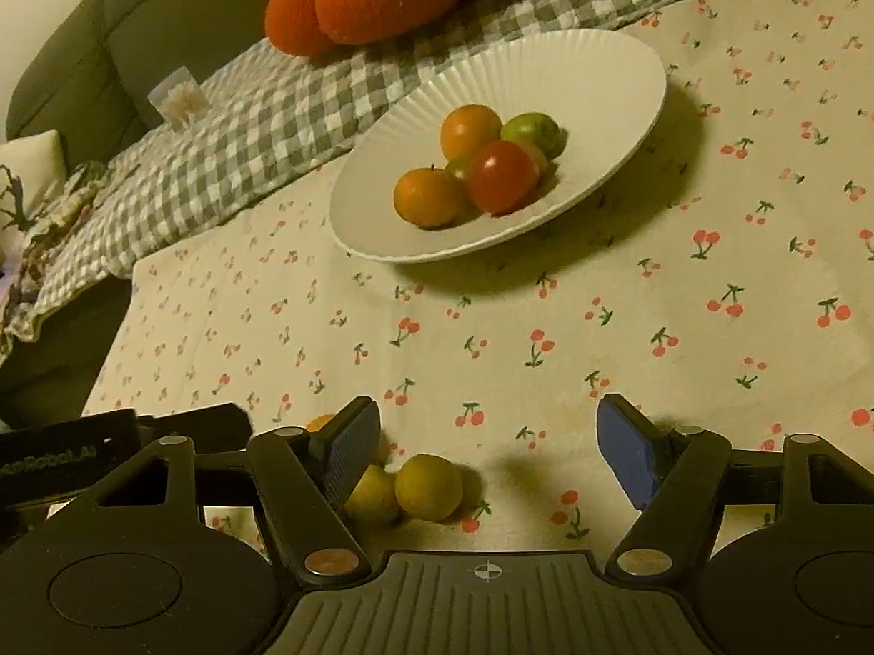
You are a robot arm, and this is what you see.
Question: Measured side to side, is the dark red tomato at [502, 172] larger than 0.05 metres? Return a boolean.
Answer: false

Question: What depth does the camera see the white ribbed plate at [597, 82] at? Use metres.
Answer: 0.303 metres

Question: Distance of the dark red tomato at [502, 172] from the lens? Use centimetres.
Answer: 25.5 centimetres

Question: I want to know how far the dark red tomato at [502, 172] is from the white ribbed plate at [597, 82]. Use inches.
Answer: 4.0 inches

